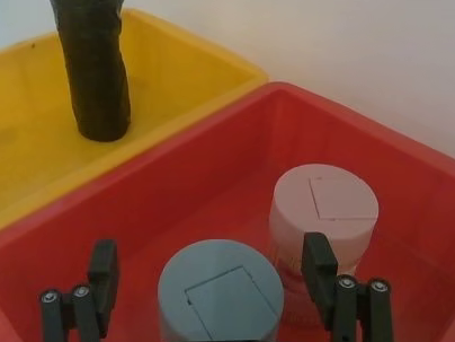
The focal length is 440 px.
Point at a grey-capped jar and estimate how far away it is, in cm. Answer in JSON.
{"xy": [221, 290], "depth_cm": 17.4}
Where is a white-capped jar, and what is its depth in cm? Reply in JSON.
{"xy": [324, 211], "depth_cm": 20.5}
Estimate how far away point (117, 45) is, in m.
0.33
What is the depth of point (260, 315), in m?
0.17
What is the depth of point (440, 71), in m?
0.29
